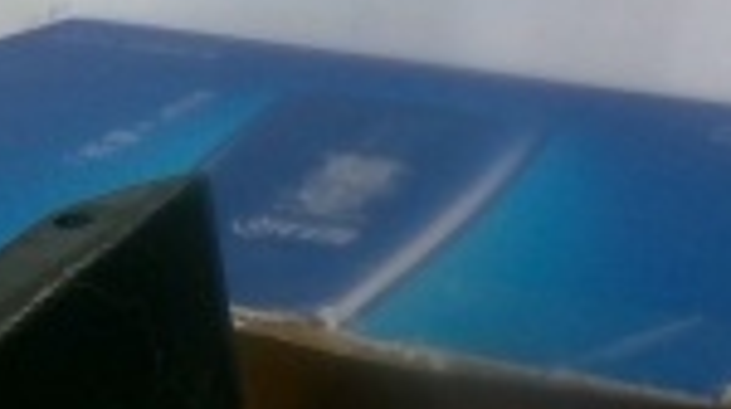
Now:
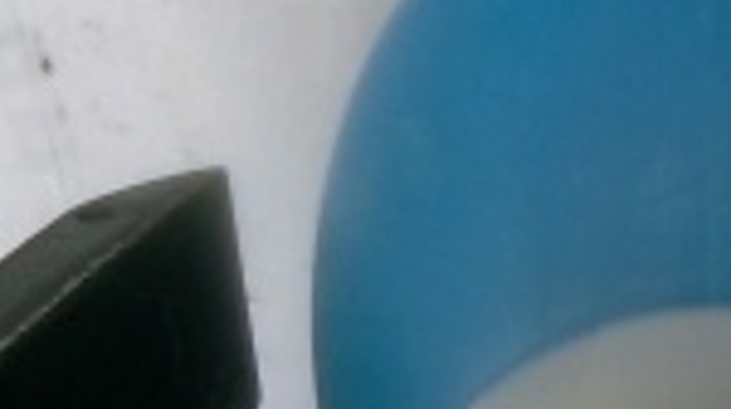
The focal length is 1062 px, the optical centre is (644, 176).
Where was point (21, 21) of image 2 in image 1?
out of view
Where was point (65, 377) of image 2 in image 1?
on the gripper
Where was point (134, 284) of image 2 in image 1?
on the gripper
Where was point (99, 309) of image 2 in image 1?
on the gripper
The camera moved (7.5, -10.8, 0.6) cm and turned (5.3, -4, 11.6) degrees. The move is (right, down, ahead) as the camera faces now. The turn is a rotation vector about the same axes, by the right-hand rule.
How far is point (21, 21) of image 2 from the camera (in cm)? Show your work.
In image 1: out of view, so can't triangulate
Depth ≈ 27.0 cm
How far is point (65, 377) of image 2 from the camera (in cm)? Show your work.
In image 1: it moves with the camera, so can't triangulate
Depth ≈ 7.3 cm
